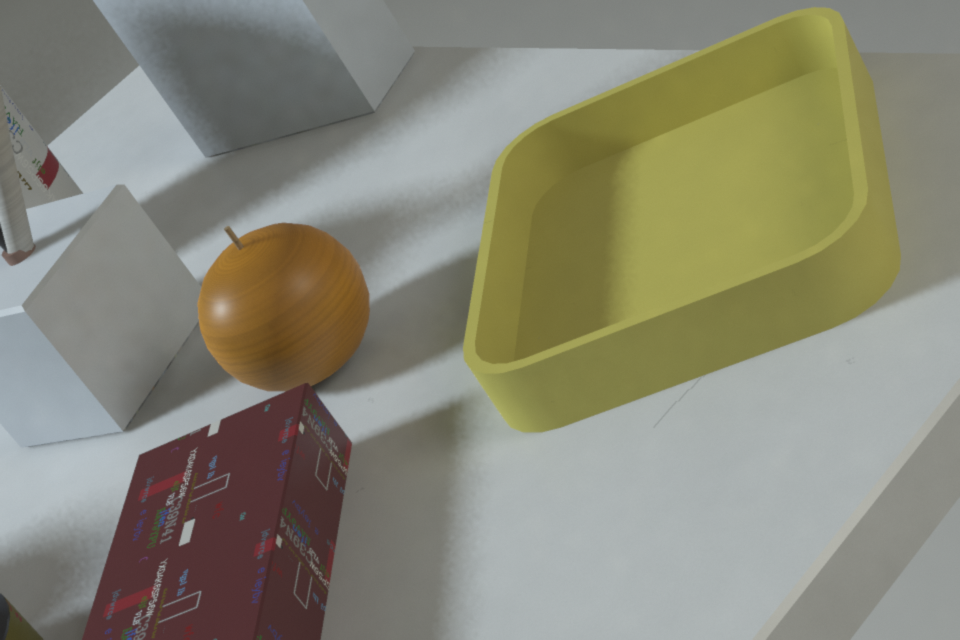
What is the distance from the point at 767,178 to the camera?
0.678 metres

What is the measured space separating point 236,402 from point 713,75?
23.3 centimetres

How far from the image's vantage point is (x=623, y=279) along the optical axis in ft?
2.214

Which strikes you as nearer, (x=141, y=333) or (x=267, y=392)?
(x=267, y=392)

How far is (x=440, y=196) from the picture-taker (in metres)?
0.810

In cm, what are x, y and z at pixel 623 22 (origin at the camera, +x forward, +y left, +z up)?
(251.0, -19.4, 40.2)

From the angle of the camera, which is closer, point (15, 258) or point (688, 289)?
point (688, 289)

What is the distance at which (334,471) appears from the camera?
0.663 m

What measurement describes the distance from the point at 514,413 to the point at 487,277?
6.6cm

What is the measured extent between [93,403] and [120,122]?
0.361m

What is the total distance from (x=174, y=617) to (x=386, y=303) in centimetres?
20.2

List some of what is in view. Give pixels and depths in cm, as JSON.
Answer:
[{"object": "tray", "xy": [683, 224], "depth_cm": 68.3}]

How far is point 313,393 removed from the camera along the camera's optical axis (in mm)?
673

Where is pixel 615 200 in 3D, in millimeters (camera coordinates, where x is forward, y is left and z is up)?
(723, -53, 46)

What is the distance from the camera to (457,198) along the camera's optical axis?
80.0 cm

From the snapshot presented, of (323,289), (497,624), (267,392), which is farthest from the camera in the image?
(267,392)

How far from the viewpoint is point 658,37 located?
7.939 ft

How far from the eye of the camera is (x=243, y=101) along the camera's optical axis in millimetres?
945
